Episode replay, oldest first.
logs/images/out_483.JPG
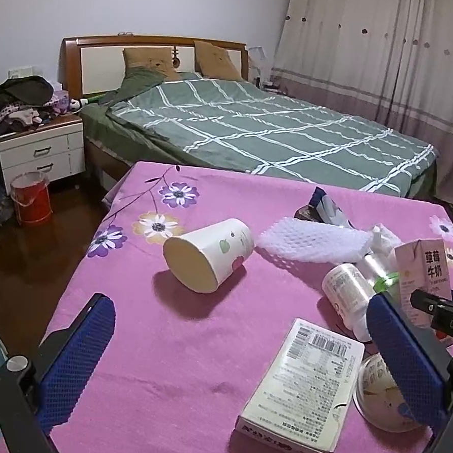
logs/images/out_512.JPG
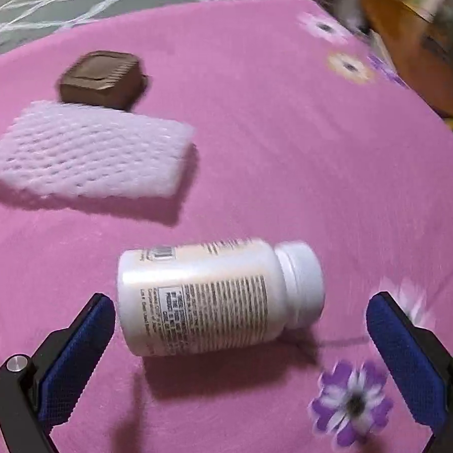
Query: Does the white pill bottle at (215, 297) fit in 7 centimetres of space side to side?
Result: yes
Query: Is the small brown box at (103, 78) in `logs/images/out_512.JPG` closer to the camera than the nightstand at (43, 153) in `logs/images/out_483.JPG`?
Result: yes
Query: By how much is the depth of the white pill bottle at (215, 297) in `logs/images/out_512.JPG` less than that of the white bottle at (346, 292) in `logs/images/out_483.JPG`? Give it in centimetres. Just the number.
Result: 19.6
